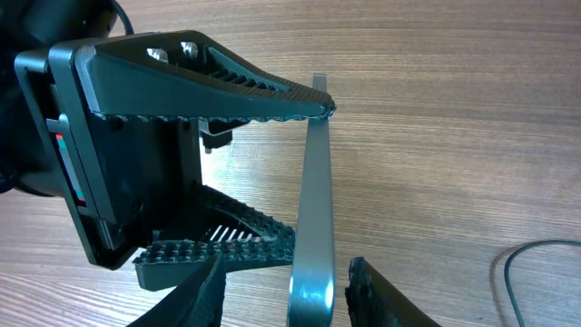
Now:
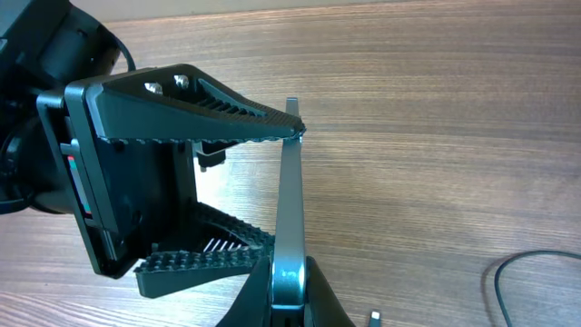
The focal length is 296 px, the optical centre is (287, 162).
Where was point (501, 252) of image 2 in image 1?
[512, 241]
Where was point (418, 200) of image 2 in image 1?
[427, 186]
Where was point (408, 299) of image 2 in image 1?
[413, 287]
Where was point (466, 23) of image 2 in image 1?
out of view
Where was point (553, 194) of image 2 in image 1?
[569, 182]
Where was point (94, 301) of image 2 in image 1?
[91, 283]
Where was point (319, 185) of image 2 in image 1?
hidden
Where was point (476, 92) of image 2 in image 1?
[492, 73]
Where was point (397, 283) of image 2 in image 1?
[403, 271]
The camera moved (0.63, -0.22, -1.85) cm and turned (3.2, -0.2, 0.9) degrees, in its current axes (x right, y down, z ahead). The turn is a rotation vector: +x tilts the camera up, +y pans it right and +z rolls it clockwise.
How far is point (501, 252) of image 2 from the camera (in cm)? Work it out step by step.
In image 1: (512, 241)
Lens distortion: small
With the camera's turn undone = (512, 241) rotated by (-3.2, 0.2, -0.9) degrees = (519, 256)
Parallax in x = 519 − 501 = 18 px
Pixels from centre = 519 − 287 = 232 px
Depth = (focal length × move right − pixels from centre × move ahead) ÷ parallax = (296 × 0.63 − 232 × (-1.85)) ÷ 18 = (186.48 − (-429.2)) ÷ 18 = 615.68 ÷ 18 = 34.2 cm
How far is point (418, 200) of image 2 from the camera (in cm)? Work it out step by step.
In image 1: (427, 186)
Lens distortion: small
With the camera's turn undone = (427, 186) rotated by (-3.2, 0.2, -0.9) degrees = (430, 201)
Parallax in x = 430 − 418 = 12 px
Pixels from centre = 430 − 287 = 143 px
Depth = (focal length × move right − pixels from centre × move ahead) ÷ parallax = (296 × 0.63 − 143 × (-1.85)) ÷ 12 = (186.48 − (-264.55)) ÷ 12 = 451.03 ÷ 12 = 37.6 cm
